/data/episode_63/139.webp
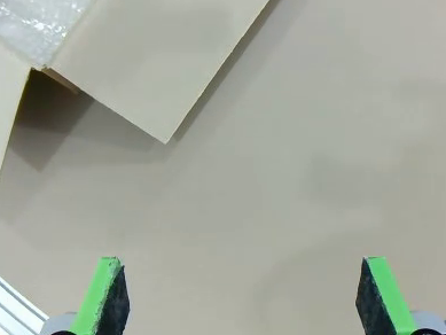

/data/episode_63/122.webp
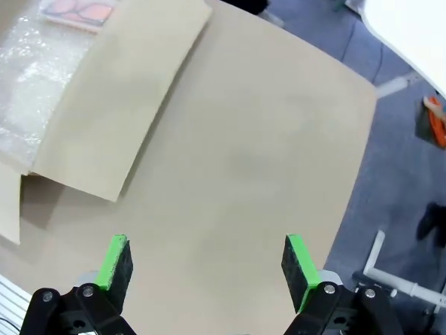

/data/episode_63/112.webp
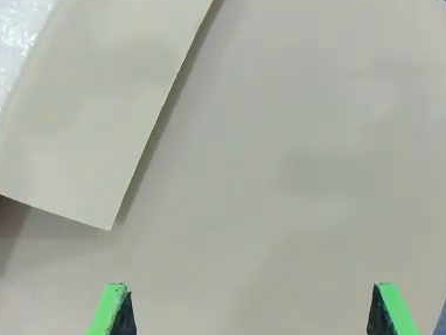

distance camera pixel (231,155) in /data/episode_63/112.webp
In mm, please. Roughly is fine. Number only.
401
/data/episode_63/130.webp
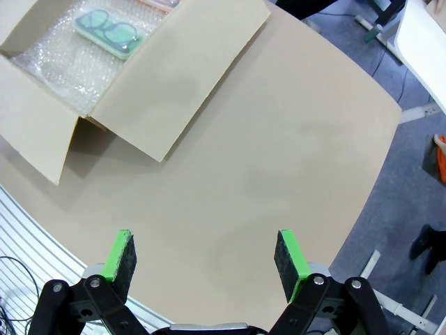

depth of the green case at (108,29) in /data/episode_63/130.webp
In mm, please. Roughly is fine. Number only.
351
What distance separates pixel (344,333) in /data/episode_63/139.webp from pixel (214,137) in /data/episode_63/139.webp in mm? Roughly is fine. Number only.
238
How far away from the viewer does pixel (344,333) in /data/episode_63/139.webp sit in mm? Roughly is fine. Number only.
388
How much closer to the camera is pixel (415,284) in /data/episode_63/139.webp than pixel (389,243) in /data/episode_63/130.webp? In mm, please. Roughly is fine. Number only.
987
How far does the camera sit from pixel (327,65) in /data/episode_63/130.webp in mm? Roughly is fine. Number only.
428
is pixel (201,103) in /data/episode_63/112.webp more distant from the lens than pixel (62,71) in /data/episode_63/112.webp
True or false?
true
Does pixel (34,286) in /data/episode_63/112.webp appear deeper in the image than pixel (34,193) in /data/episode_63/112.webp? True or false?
true
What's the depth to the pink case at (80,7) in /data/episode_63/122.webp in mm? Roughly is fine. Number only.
354
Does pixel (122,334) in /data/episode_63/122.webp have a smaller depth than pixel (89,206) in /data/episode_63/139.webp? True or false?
true
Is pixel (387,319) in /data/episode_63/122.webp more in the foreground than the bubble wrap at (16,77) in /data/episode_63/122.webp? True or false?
true
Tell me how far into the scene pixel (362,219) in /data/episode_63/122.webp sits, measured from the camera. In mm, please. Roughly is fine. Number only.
1396
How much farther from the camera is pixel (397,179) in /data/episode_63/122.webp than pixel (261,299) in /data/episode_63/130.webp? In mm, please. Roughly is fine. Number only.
1061
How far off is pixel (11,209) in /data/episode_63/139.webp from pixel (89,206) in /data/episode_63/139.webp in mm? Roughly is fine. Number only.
91
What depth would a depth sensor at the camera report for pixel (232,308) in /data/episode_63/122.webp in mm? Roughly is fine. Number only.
392
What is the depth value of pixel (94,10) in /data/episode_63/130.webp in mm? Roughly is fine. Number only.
371
